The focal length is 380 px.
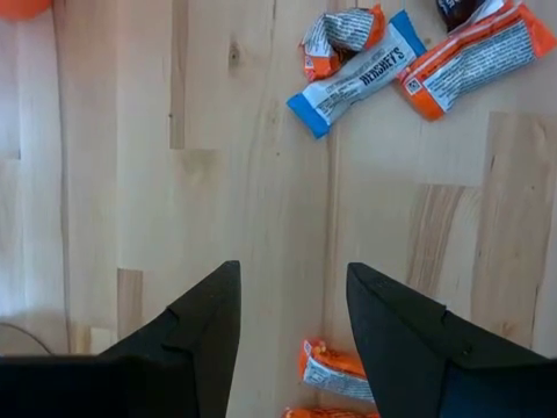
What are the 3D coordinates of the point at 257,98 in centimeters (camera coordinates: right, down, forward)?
(-1.6, -7.9, 26.7)

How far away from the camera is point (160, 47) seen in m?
0.273

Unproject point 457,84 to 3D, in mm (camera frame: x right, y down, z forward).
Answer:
(111, -77, 238)

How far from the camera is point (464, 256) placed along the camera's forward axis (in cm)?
25.8

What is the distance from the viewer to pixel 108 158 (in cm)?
28.7

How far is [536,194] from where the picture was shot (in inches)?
9.78

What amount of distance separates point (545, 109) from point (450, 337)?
241 millimetres

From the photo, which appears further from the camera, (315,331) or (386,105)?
(315,331)

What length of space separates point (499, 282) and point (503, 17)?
16.5 centimetres

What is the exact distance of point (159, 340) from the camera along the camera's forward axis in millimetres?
61

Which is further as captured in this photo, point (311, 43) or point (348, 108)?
point (348, 108)

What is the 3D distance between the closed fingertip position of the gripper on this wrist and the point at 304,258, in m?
0.165

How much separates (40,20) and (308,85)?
217 millimetres

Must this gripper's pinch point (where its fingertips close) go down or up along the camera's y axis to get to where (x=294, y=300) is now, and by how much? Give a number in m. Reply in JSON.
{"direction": "down", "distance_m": 0.047}

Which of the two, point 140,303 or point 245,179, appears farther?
point 140,303

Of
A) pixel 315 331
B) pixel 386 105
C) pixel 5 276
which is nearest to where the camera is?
pixel 386 105

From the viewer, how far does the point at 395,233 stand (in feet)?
0.862

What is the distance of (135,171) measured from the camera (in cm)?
28.5

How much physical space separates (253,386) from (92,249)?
16.8 centimetres

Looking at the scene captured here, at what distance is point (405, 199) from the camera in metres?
0.260

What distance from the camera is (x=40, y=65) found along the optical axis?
288mm

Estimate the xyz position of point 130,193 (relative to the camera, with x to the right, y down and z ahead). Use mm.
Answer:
(-115, -12, 287)

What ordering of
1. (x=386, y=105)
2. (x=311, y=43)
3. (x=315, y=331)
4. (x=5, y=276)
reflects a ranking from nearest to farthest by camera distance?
(x=311, y=43)
(x=386, y=105)
(x=315, y=331)
(x=5, y=276)

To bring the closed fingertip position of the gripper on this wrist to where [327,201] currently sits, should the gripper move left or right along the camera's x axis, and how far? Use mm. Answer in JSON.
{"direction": "right", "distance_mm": 29}

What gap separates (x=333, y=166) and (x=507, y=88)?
0.390 feet

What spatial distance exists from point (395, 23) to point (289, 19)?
0.070m

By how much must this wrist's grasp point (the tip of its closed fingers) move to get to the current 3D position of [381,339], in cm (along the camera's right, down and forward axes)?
(1.8, 0.9, -2.7)
